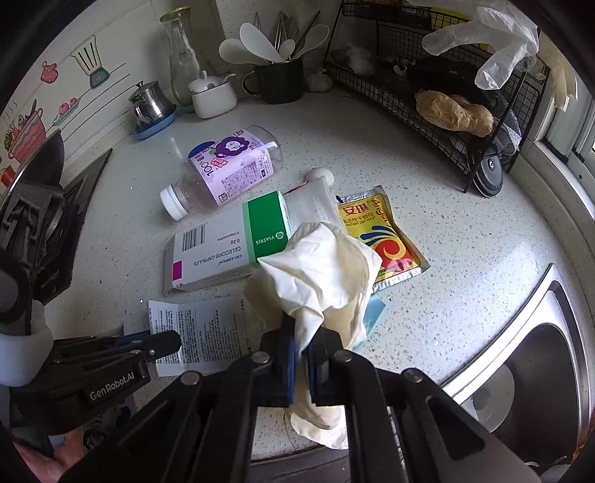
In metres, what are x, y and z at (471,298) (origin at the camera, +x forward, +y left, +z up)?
(0.157, -0.153, -0.040)

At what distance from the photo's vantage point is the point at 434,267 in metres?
0.176

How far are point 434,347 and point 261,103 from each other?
460 mm

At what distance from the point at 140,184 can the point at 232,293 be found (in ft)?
0.874

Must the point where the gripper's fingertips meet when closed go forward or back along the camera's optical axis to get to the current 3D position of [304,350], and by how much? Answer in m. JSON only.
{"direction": "back", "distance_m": 0.041}

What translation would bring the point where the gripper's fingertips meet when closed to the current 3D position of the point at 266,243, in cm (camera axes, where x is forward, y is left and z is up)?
(3.4, 2.5, 4.4)

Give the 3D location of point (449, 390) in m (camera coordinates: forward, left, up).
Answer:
(0.122, -0.115, -0.105)

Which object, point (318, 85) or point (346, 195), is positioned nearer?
point (346, 195)

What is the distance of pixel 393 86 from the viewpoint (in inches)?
10.09

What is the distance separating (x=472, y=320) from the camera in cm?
14.8

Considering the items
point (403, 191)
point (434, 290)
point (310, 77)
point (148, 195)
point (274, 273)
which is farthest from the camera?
point (310, 77)

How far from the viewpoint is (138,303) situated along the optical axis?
188 mm

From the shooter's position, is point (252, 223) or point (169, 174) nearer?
point (252, 223)

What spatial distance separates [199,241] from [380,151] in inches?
9.18

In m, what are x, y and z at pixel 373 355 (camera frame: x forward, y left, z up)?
(0.149, -0.054, -0.075)

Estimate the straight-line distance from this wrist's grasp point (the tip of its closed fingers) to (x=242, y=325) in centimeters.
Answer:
5.7

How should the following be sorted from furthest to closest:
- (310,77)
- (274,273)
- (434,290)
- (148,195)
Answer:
(310,77) > (148,195) > (434,290) > (274,273)

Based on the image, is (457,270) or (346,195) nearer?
(457,270)

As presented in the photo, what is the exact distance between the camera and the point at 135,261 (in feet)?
0.705

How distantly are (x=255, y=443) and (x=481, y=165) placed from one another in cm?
34.9

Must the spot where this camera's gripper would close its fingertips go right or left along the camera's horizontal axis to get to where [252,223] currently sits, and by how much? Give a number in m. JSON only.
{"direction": "left", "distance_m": 0.037}

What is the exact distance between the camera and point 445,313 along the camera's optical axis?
155mm

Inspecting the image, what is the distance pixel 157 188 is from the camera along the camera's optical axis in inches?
10.71

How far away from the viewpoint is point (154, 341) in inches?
4.81

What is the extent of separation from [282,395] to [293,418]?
71mm

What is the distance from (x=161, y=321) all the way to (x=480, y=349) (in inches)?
10.57

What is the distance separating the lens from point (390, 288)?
0.173 metres
